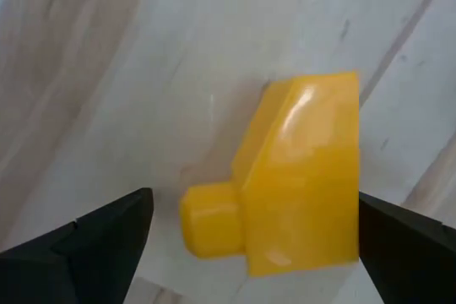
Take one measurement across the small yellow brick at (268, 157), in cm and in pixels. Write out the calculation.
Physical size ~ 6.7 cm
Edges: (268, 86), (270, 274)
Size in the image = sqrt((270 - 268)**2 + (274 - 86)**2) = 188 px
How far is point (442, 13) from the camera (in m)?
0.109
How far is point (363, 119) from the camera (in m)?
0.114
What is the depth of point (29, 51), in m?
0.097
